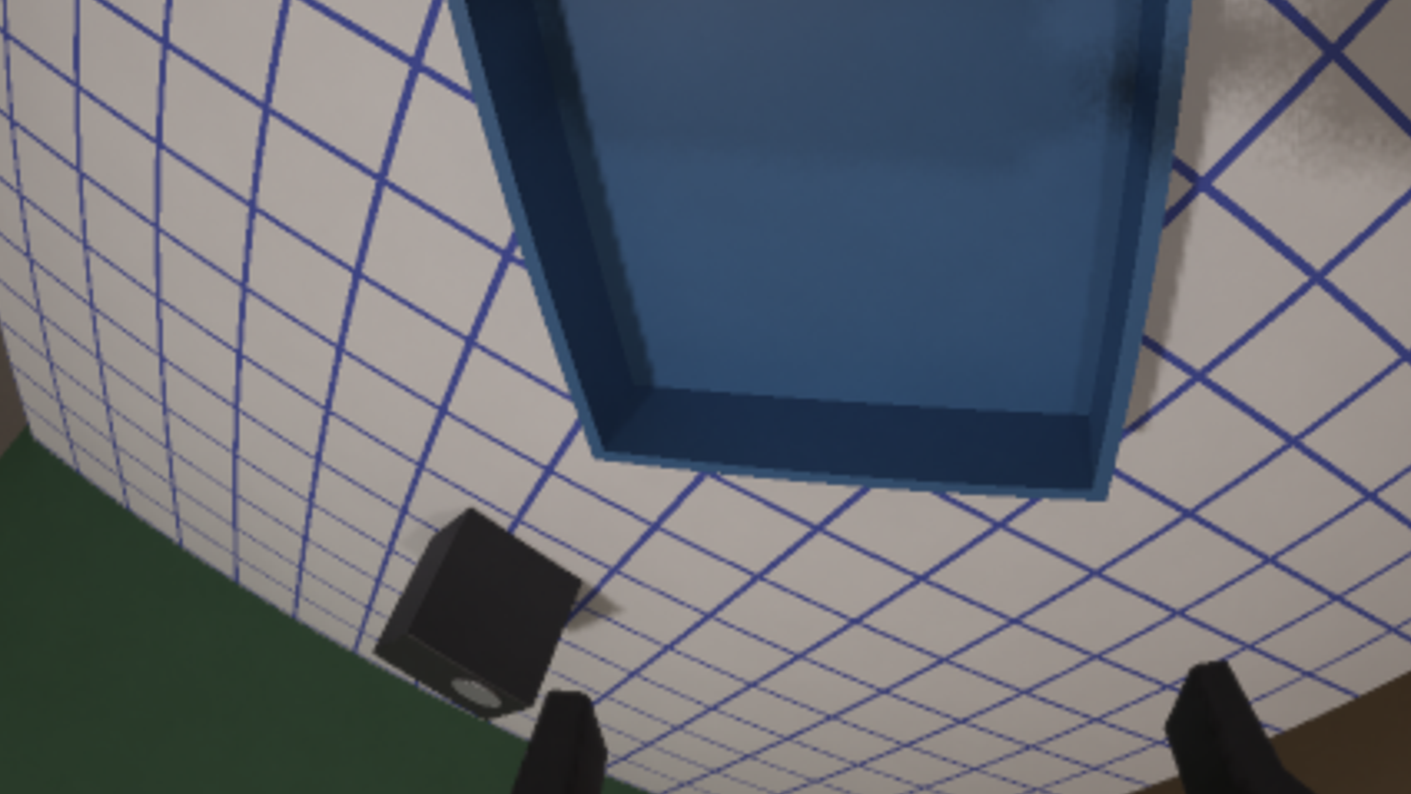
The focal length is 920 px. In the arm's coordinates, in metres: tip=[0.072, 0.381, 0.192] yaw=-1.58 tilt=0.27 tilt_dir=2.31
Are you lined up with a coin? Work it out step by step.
Coin: at (476, 692)
Spot straight below the gripper: (968, 85)
Gap right in the image ≈ -0.188 m
Gap up in the image ≈ -0.280 m
Image right, in the arm's axes = (cos(yaw), sin(yaw)) = (cos(-1.58), sin(-1.58)) = (-0.009, -1.000)
Image up, in the arm's axes = (-sin(yaw), cos(yaw)) = (1.000, -0.009)
Move = gap right × image right + gap up × image up = -0.188 × (-0.009, -1.000) + (-0.280) × (1.000, -0.009) = (-0.278, 0.191) m
Goal = tip + move = (0.072, 0.381) + (-0.278, 0.191) = (-0.206, 0.572) m
Length of the move = √((-0.278)² + 0.191²) = 0.337 m
Lined up (within 0.02 m)? 0.337 ≥ 0.02, so no
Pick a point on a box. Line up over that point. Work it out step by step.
Box: at (479, 616)
Spot straight below the gripper: (968, 85)
Gap right in the image ≈ -0.192 m
Gap up in the image ≈ -0.258 m
Image right, in the arm's axes = (cos(yaw), sin(yaw)) = (cos(-1.58), sin(-1.58)) = (-0.009, -1.000)
Image up, in the arm's axes = (-sin(yaw), cos(yaw)) = (1.000, -0.009)
Move = gap right × image right + gap up × image up = -0.192 × (-0.009, -1.000) + (-0.258) × (1.000, -0.009) = (-0.256, 0.194) m
Goal = tip + move = (0.072, 0.381) + (-0.256, 0.194) = (-0.184, 0.575) m
Length of the move = √((-0.256)² + 0.194²) = 0.321 m
Lined up before moving (within 0.02 m)? 0.321 ≥ 0.02, so no
